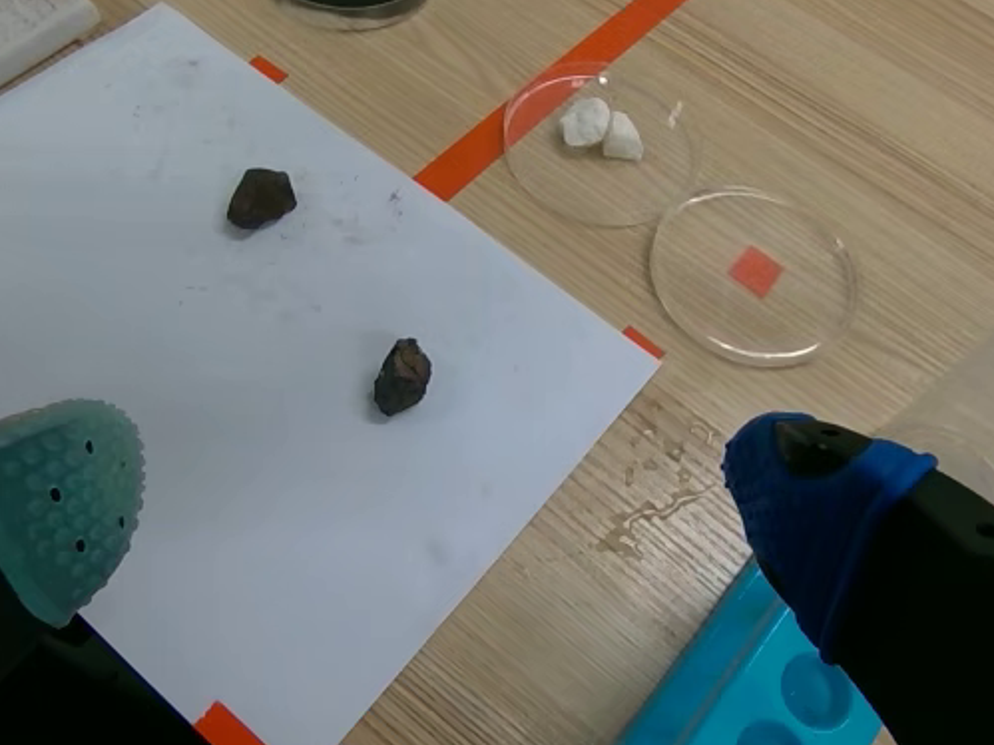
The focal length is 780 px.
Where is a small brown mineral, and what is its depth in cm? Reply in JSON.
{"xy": [403, 379], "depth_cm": 28.1}
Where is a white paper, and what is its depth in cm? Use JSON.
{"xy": [52, 255], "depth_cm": 30.8}
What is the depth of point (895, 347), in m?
0.334
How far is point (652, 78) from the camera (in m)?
0.383
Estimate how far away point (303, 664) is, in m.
0.257
